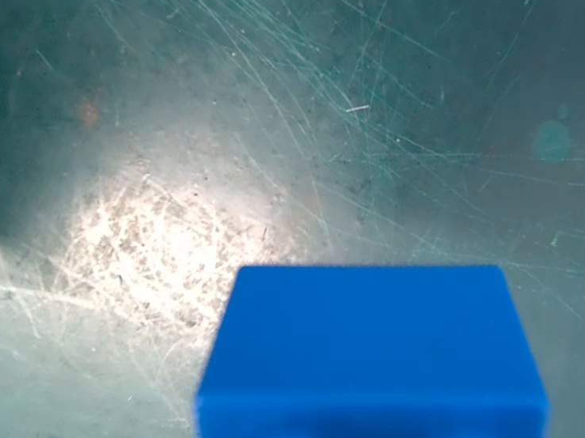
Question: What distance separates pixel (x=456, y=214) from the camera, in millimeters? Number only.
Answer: 169

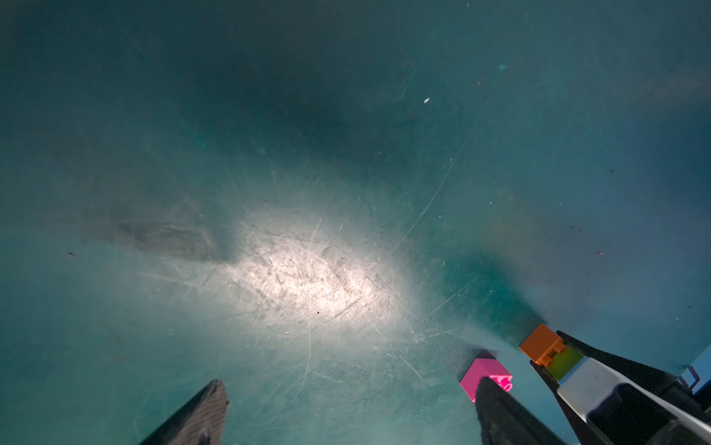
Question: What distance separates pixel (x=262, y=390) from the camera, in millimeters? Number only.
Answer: 167

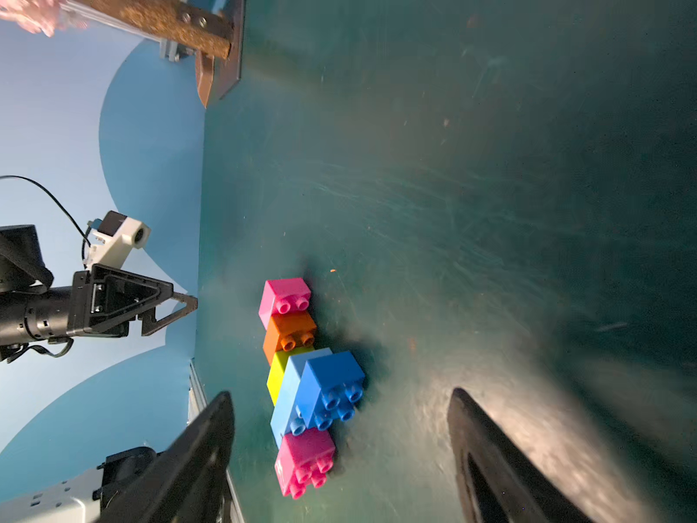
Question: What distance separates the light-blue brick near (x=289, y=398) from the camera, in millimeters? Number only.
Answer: 181

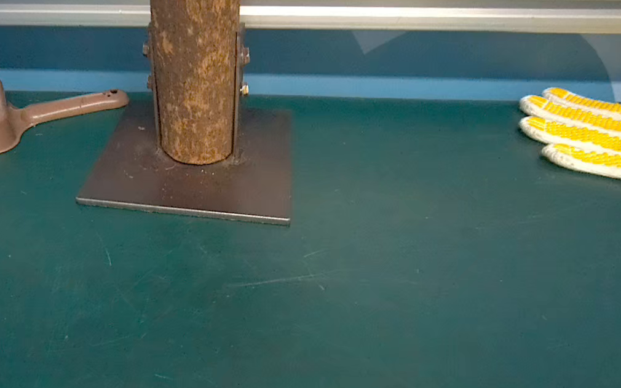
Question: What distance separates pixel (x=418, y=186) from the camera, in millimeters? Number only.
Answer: 315

